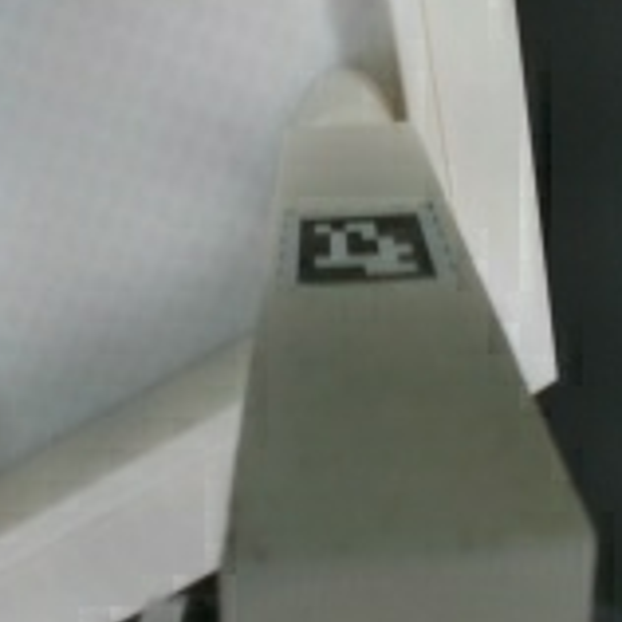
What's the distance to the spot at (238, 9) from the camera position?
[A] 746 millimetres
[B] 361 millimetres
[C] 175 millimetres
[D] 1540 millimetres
C
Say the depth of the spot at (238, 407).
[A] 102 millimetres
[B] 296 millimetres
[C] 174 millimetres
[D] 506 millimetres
C
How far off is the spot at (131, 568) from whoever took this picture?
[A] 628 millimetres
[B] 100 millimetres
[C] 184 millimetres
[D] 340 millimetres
C
